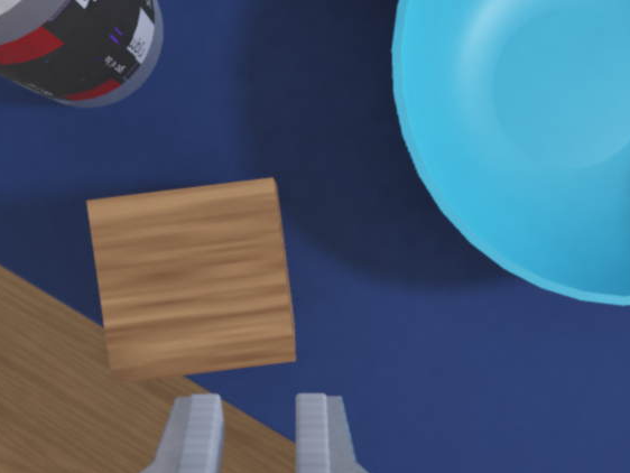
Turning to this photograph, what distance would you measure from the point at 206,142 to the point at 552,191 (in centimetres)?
14.2

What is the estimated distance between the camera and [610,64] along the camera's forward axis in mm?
231

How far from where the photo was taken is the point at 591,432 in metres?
0.243

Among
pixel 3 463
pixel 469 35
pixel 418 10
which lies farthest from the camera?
pixel 3 463

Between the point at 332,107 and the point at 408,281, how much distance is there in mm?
79

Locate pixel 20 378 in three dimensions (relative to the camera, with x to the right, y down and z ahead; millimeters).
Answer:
(-539, 260, 1018)

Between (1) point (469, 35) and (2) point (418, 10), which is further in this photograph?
(1) point (469, 35)

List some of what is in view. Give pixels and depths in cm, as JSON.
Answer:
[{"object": "cube", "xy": [193, 280], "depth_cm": 17.4}, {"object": "bowl", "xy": [538, 117], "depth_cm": 23.1}]

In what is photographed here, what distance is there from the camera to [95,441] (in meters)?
1.030

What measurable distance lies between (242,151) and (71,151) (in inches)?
2.76

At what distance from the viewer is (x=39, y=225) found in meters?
0.228

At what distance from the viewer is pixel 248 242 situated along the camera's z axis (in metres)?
0.174

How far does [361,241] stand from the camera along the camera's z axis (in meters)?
0.234

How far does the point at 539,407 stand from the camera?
0.792 feet

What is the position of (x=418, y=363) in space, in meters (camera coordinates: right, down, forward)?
(0.044, 0.053, 0.238)

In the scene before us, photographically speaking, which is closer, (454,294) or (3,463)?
(454,294)

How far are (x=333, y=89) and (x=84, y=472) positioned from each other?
1.037 meters

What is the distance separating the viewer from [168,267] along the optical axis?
0.174 m
